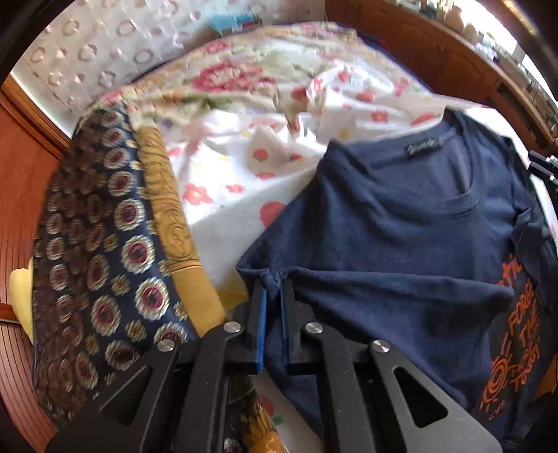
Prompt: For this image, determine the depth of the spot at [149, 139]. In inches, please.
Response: Approximately 4.9 inches.

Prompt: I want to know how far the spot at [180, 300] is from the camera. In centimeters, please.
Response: I'd estimate 9.1 centimeters.

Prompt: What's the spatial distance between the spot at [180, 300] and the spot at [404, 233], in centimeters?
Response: Close to 13.8 centimeters.

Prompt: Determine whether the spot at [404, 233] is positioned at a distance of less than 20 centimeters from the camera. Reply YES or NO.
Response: YES

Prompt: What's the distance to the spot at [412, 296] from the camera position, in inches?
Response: The depth is 4.3 inches.

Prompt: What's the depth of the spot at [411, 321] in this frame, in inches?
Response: 4.2 inches or so.

